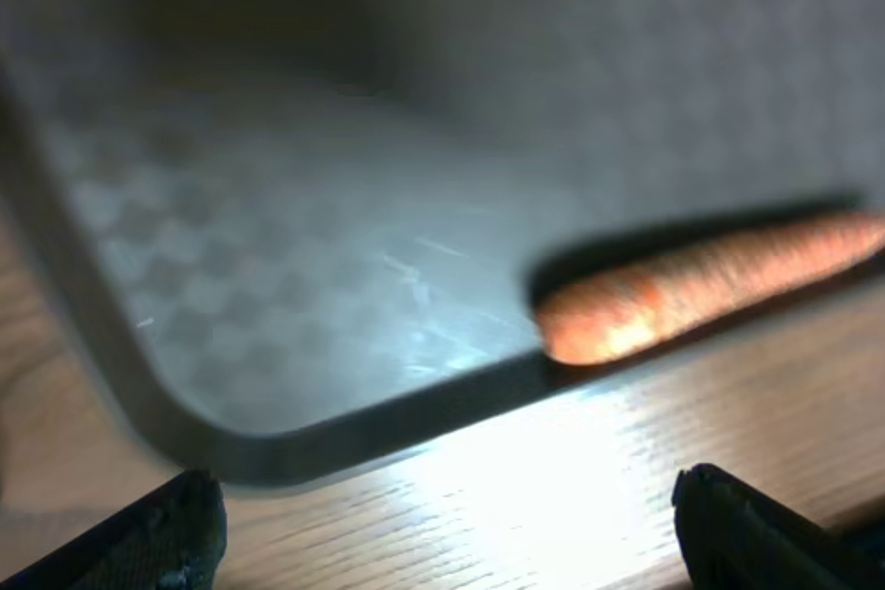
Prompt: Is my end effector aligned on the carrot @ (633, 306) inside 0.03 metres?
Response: No

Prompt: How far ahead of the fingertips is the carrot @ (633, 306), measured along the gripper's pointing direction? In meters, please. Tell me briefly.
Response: About 0.089 metres, forward only.

